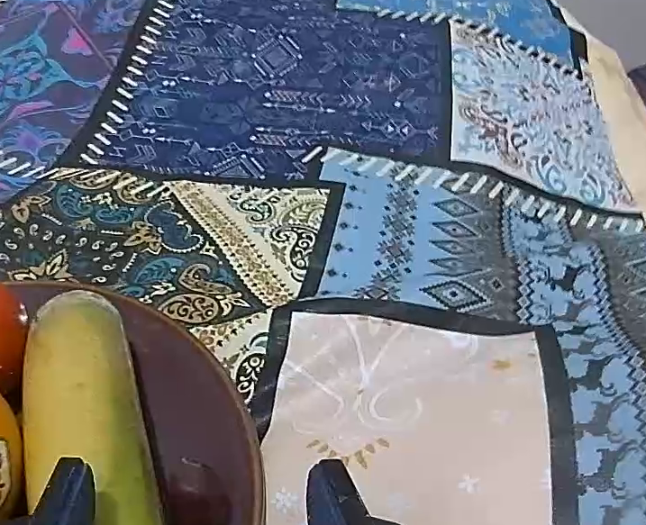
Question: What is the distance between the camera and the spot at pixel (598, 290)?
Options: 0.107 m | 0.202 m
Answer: 0.202 m

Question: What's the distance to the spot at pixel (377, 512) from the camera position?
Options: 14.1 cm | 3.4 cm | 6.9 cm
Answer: 14.1 cm

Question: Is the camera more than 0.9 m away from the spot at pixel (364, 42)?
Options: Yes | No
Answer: No

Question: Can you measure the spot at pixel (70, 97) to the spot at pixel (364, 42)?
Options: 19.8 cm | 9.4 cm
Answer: 19.8 cm

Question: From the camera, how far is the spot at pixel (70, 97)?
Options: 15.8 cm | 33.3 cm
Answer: 33.3 cm

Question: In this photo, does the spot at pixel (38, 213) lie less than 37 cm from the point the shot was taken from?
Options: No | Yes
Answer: Yes

